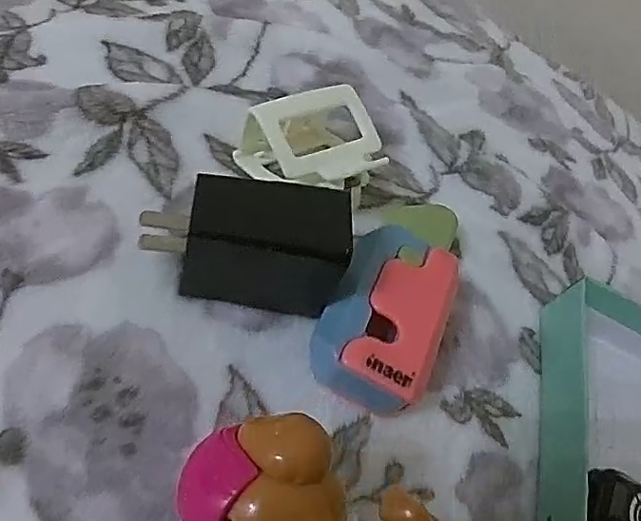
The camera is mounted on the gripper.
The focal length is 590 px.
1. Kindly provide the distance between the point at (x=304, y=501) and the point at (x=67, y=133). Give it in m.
0.182
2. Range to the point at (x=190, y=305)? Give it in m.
0.199
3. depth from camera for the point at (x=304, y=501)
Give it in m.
0.114
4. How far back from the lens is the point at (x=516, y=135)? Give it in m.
0.331
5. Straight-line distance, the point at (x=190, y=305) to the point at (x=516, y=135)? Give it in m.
0.227
